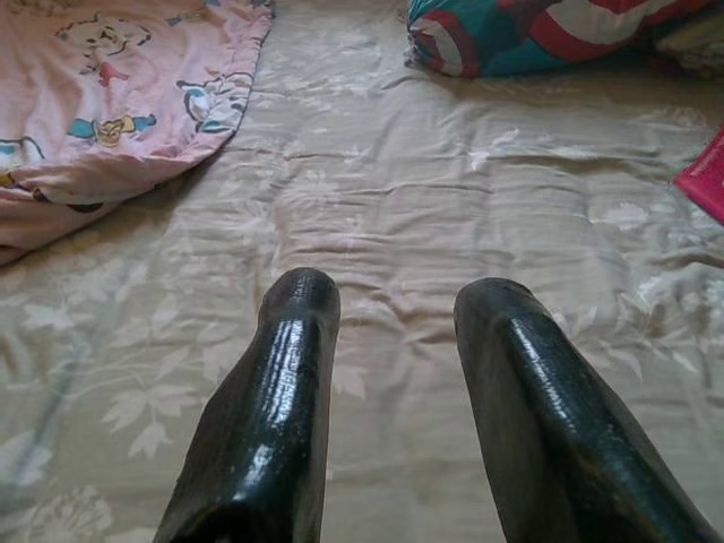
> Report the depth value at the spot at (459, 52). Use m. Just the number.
0.835
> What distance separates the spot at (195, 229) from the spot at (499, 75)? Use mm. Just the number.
652
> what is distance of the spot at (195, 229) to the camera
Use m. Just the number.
0.567
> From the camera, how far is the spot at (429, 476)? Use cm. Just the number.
36.5
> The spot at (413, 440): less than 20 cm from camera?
no
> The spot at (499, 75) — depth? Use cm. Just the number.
87.2
